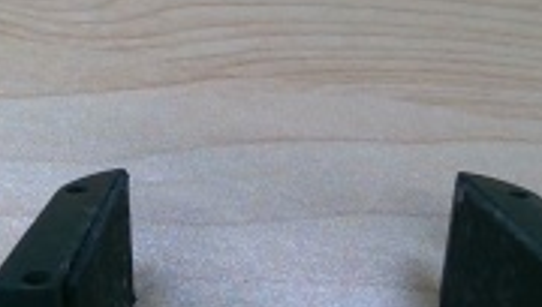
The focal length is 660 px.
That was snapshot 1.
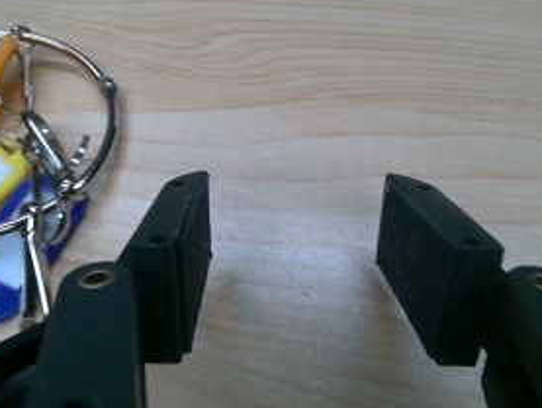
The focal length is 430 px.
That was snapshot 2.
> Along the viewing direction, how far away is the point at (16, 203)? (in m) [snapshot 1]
0.115
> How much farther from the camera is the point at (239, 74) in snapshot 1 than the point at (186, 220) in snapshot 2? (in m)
0.054
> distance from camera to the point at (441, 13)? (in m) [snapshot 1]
0.146
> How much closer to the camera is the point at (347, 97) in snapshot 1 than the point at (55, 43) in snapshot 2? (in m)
0.024
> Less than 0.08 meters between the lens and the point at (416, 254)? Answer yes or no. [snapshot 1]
no
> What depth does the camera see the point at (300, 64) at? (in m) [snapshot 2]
0.155
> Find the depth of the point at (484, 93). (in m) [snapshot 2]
0.145
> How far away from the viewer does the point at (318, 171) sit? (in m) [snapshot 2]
0.132
